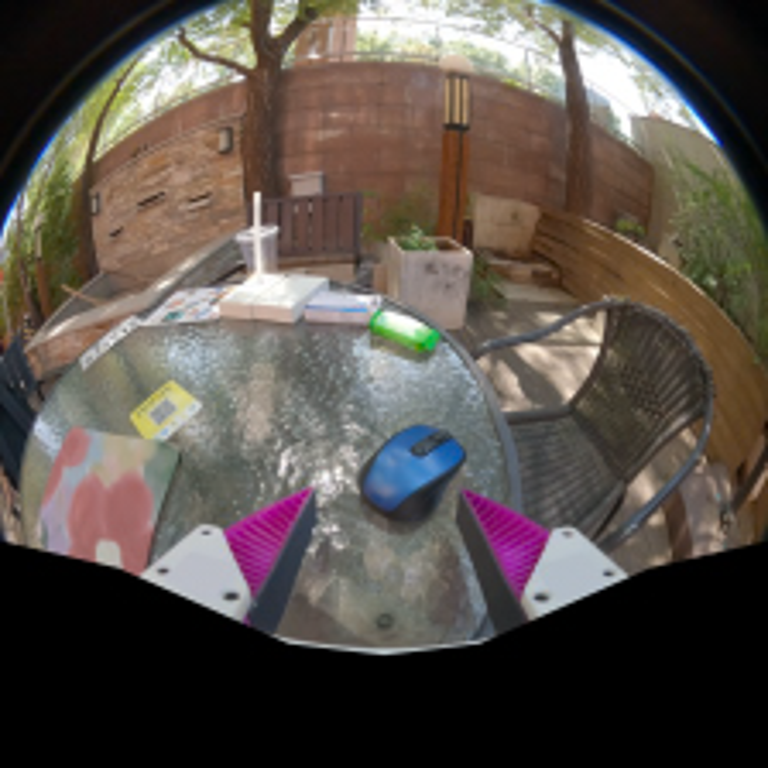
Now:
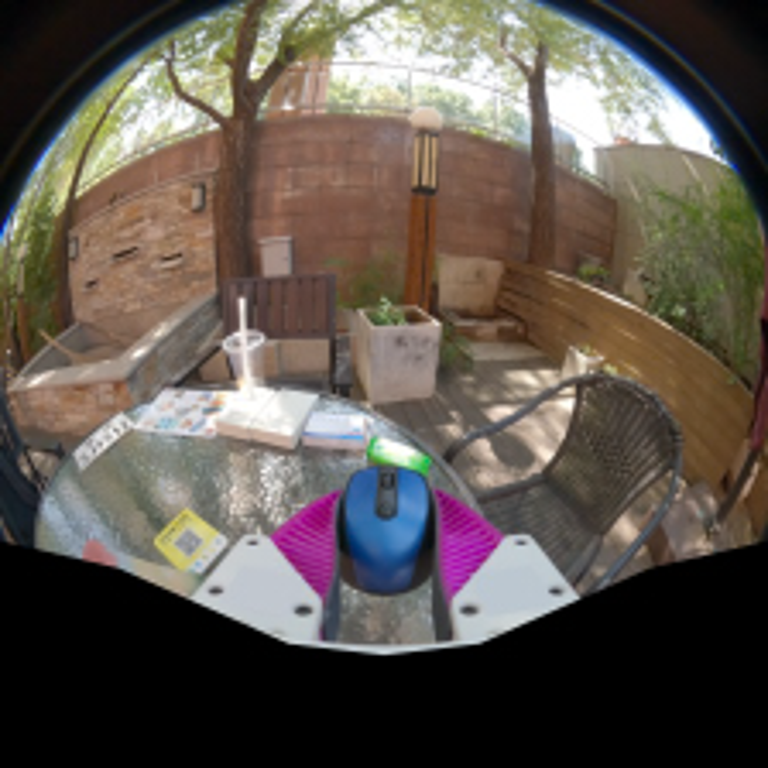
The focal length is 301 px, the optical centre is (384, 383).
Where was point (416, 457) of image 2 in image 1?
[422, 330]
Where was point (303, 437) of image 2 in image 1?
[305, 310]
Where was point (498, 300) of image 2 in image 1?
[534, 244]
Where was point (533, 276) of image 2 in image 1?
[569, 222]
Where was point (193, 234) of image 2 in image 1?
[221, 175]
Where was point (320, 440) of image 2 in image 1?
[322, 313]
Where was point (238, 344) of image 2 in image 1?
[251, 235]
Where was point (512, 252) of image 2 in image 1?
[549, 198]
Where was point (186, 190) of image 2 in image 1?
[213, 135]
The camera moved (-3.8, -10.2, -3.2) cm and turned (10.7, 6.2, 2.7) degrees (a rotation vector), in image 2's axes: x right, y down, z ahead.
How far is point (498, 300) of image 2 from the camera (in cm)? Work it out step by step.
In image 1: (534, 244)
Lens distortion: too large to triangulate
Estimated depth ~ 342.7 cm
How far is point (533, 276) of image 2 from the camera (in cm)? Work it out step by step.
In image 1: (569, 222)
Lens distortion: too large to triangulate
Estimated depth ~ 275.3 cm
